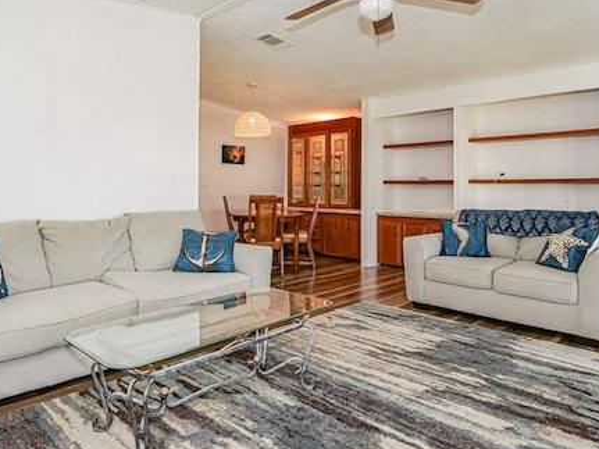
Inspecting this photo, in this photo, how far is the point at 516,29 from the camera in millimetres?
3764

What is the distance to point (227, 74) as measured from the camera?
5.68m

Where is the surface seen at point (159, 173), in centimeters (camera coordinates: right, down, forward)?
(-126, -47, 401)

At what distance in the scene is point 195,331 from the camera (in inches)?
88.4

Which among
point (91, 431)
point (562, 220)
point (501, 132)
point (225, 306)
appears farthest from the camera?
point (501, 132)

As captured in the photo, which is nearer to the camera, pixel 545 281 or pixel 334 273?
pixel 545 281

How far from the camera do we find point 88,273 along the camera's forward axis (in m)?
3.19

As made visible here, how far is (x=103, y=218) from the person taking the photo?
3.68 m

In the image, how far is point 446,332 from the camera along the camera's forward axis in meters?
3.51

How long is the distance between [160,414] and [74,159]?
87.2 inches

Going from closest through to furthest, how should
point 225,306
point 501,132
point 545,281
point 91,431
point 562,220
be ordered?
point 91,431
point 225,306
point 545,281
point 562,220
point 501,132

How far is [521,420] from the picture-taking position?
2229 millimetres

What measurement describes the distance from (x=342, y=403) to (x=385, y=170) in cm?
480

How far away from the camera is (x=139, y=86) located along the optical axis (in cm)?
383

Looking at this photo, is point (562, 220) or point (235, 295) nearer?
point (235, 295)

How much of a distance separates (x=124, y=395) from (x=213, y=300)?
0.91 metres

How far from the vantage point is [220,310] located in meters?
2.62

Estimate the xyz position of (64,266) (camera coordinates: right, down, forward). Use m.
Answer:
(-1.60, 0.28, 3.09)

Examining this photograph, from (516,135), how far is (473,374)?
3535 mm

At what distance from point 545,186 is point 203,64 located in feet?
14.3

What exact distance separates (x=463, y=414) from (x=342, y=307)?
6.52 feet

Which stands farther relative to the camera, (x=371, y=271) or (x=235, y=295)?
(x=371, y=271)

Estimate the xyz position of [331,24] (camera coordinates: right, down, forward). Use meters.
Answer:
(0.29, -1.85, 4.02)
